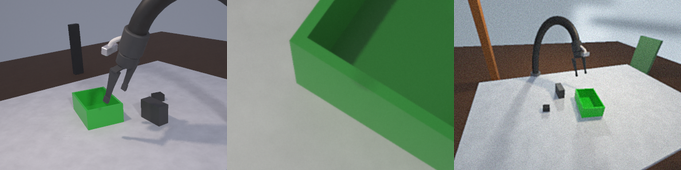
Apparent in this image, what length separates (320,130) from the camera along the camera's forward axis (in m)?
0.281

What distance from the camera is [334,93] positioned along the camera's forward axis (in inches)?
10.24

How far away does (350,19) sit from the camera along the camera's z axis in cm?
30.6

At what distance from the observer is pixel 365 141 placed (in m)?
0.280

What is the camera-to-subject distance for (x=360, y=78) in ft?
0.719

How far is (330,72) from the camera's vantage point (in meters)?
0.230

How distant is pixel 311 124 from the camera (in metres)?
0.282
